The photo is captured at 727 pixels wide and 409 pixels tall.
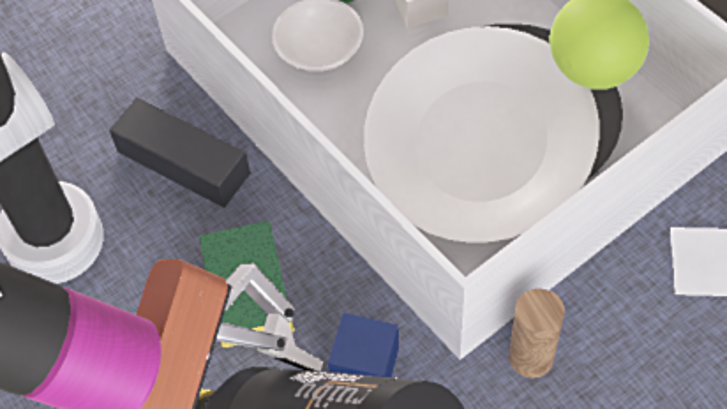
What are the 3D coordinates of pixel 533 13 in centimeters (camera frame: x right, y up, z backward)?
(15.2, 17.1, -110.9)

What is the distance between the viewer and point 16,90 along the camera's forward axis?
0.829 metres

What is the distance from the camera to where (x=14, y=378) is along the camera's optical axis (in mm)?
477

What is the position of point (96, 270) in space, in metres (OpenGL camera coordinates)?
(-0.220, -0.054, -0.995)

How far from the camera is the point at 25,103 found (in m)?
0.832

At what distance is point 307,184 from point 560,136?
20.5 centimetres

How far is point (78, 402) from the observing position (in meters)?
0.495

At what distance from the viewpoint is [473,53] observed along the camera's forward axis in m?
1.016

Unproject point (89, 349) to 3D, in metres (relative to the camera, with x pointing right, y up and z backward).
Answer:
(-0.111, -0.059, -0.487)

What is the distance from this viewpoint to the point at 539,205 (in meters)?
0.962

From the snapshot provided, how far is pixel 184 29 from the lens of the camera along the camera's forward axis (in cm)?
102.1

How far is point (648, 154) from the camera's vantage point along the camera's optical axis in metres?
0.901

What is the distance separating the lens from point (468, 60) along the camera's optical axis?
40.07 inches
